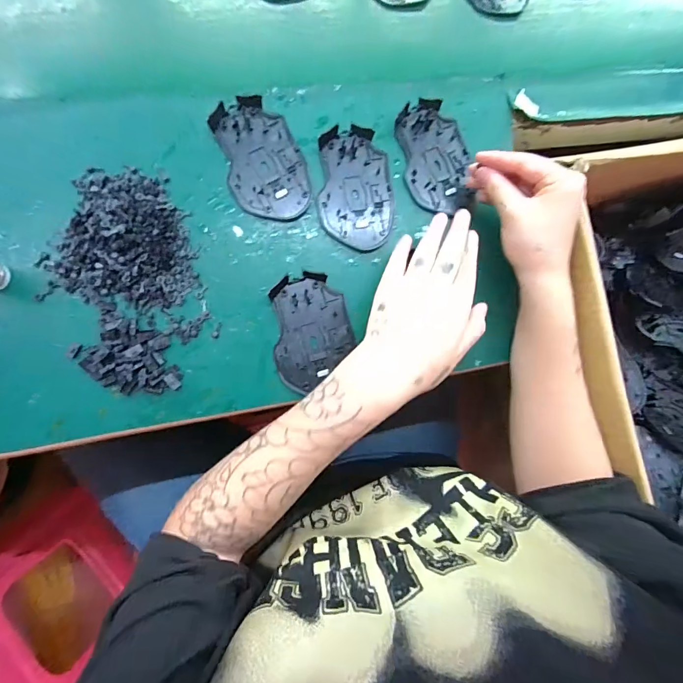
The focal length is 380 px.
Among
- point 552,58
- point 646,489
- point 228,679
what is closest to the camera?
point 228,679

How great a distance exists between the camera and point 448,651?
215 millimetres

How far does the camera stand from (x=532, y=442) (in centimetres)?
35.4

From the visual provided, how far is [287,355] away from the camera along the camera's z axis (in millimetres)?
353

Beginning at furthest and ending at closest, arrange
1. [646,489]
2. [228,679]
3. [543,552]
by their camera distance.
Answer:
[646,489]
[543,552]
[228,679]

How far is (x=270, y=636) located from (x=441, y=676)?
0.103 m

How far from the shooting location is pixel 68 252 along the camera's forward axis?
0.330 m

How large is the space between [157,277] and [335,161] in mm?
198

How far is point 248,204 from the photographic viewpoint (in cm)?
35.8

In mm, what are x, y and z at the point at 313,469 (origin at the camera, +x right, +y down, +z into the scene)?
(-22, 100, 302)

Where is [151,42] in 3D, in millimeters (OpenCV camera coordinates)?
(-177, -277, 357)

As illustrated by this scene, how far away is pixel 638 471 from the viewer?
33.1 cm

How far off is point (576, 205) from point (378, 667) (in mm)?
359

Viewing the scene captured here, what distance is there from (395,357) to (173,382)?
0.195 metres

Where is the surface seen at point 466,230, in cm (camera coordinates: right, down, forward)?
(11.1, -9.8, 34.2)

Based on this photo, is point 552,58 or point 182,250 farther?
point 552,58

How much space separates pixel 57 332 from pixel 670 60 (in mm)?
728

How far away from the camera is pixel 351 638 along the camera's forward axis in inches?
9.34

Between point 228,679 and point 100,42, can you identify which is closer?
point 228,679

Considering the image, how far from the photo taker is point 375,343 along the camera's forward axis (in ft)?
0.970

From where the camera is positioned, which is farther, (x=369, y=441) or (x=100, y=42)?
(x=369, y=441)

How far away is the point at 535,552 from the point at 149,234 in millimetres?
390

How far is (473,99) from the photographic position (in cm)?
40.1
